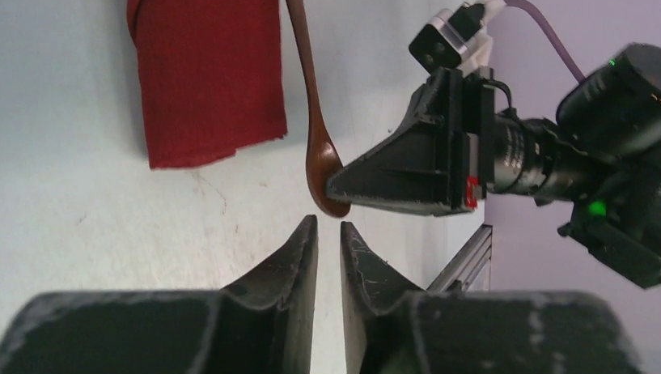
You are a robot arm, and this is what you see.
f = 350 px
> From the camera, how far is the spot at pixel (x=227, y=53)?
191 mm
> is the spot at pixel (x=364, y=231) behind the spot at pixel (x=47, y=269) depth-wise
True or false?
true
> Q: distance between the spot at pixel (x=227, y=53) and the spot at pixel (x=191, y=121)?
43 mm
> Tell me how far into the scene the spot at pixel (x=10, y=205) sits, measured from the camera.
149 mm
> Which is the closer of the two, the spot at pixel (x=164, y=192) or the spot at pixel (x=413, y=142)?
the spot at pixel (x=164, y=192)
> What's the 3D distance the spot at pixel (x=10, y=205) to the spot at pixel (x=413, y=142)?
220 mm
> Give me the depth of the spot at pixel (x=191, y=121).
182 mm
